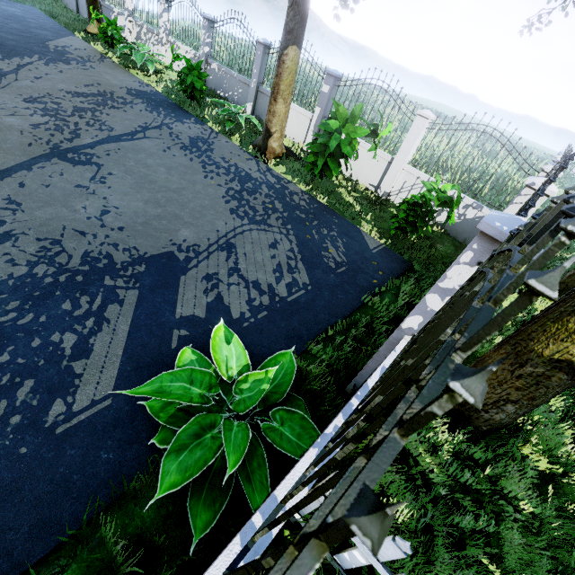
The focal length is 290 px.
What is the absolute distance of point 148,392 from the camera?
2287mm

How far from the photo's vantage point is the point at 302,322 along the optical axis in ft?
14.3

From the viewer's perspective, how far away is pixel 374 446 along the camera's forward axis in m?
0.61

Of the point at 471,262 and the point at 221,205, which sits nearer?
the point at 471,262

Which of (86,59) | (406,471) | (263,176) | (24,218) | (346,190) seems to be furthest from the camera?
(86,59)

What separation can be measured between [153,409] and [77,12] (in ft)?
86.8

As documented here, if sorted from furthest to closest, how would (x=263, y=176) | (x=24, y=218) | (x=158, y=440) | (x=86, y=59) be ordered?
(x=86, y=59), (x=263, y=176), (x=24, y=218), (x=158, y=440)

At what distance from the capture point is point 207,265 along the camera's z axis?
15.4 feet

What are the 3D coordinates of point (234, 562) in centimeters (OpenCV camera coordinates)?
(-24, 124, 130)

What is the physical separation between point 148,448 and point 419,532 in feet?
8.20

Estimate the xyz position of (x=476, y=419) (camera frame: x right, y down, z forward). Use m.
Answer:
(2.13, 1.48, 3.24)

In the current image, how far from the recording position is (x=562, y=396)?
4223mm

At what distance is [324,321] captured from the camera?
4.54 m

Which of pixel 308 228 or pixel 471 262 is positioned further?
pixel 308 228

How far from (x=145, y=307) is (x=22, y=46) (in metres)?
13.2

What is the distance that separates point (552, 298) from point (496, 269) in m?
0.87

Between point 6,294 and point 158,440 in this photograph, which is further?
point 6,294

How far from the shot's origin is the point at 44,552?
2037 millimetres

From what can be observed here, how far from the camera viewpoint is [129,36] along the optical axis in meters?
15.1

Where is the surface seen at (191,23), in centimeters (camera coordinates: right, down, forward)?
(-940, -2590, 2823)

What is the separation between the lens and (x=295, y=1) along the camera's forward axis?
692 centimetres

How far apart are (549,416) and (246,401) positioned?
13.3ft

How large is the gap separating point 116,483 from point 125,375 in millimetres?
1013
